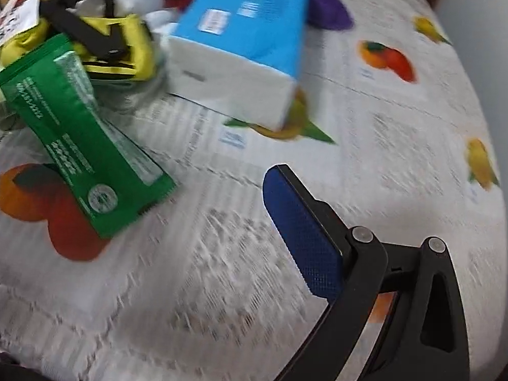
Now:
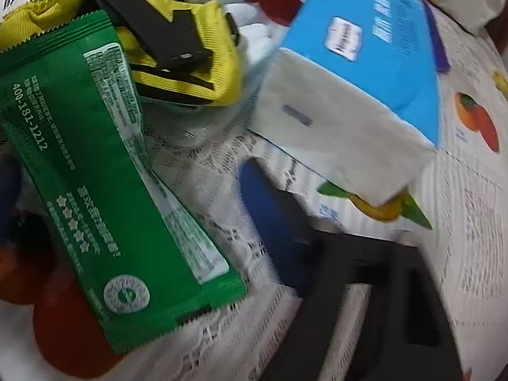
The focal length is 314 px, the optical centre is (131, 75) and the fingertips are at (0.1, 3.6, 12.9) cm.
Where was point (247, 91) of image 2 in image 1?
[163, 67]
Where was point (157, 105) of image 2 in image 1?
[106, 86]
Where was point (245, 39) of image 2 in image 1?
[159, 35]
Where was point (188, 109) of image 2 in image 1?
[126, 86]
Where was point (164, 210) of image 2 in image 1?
[114, 139]
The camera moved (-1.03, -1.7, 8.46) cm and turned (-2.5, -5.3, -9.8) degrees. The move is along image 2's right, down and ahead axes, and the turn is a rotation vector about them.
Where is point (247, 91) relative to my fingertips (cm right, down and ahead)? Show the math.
Same point in image 1: (163, 67)
Lens distortion: too large to triangulate
Estimated depth ≈ 14.9 cm
Right of the camera ≈ 5.8 cm
Down from the camera ≈ 0.8 cm
From the fingertips = (right, down, depth) − fingertips = (5.8, 0.8, 14.9) − (0.1, 3.6, 12.9) = (5.7, -2.8, 2.0) cm
If I closed now, would that point be between the fingertips? no
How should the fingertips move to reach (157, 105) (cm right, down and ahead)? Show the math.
Same point in image 1: (106, 86)
Lens distortion: small
Corrected for the turn = (106, 86) rotated by (2.5, 5.3, 9.8) degrees = (135, 70)
Shift in y = 70 − 105 = -35 px
Pixels from centre = 70 − 75 = -5 px
Depth = (focal length × move down − pixels from centre × move ahead) / shift = (314 × (-1.7) − (-5) × 8.46) / (-35) = (-533.8 − (-42.3)) / (-35) = -491.5 / (-35) = 14.0 cm
Right of the camera = (x − centre x) × depth / focal length = (157 − 131) × 14.0 / 314 = 1.2 cm
Down from the camera = (y − centre y) × depth / focal length = (105 − 75) × 14.0 / 314 = 1.3 cm
From the fingertips = (right, down, depth) − fingertips = (1.2, 1.3, 14.0) − (0.1, 3.6, 12.9) = (1.1, -2.3, 1.1) cm
If I closed now, would that point be between the fingertips? no
